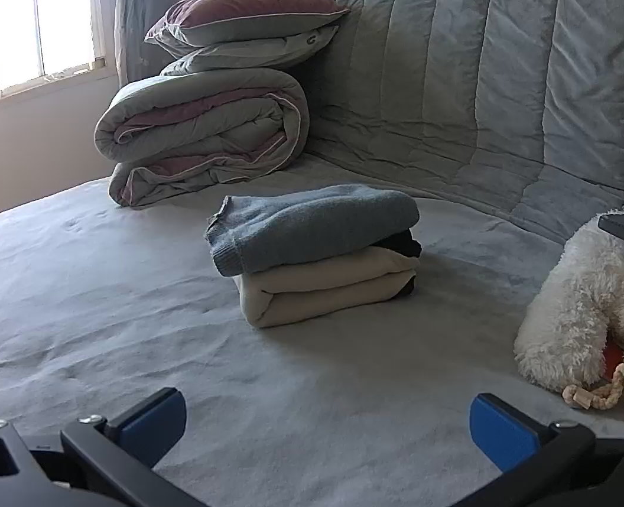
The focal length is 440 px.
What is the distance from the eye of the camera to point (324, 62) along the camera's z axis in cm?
105.4

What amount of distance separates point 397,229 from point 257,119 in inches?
26.26

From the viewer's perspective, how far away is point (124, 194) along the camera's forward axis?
901 mm

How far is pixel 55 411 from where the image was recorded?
1.026 ft

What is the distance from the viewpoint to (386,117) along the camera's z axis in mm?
864

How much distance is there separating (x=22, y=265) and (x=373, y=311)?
62.9 centimetres

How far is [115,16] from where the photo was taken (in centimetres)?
185.8

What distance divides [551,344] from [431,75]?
609mm

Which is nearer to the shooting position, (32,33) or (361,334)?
(361,334)

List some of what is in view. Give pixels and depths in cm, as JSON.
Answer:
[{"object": "rolled duvet", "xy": [207, 145], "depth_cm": 95.7}, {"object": "quilted grey headboard", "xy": [591, 62], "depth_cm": 47.5}]

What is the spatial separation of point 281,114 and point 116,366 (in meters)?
0.755

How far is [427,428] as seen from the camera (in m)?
0.264

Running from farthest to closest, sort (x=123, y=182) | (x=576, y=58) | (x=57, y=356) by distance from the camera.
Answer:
(x=123, y=182) > (x=576, y=58) > (x=57, y=356)

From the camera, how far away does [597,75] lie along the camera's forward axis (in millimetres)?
472

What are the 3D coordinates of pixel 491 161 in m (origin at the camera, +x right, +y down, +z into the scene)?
(0.280, -0.149, 0.643)

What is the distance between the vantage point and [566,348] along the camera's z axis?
282 millimetres

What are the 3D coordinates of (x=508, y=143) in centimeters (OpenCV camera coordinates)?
(30.1, -17.6, 62.0)

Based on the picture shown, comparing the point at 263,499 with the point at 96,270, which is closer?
the point at 263,499
